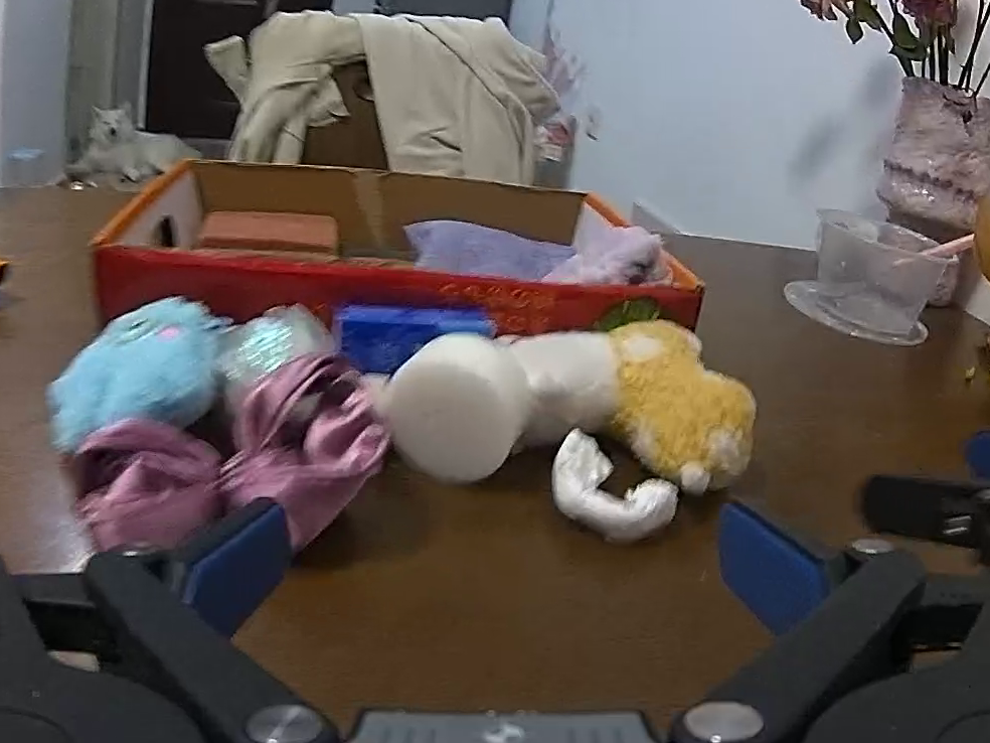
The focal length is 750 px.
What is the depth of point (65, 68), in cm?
290.8
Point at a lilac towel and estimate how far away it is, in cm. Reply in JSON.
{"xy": [486, 252], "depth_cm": 54.1}
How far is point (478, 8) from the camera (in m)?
2.975
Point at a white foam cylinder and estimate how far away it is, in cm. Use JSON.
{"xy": [456, 406], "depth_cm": 31.1}
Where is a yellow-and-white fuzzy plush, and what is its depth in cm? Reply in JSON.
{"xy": [677, 406], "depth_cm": 33.5}
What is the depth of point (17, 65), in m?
2.343
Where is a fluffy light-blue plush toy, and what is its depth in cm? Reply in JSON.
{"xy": [129, 376], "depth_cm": 28.5}
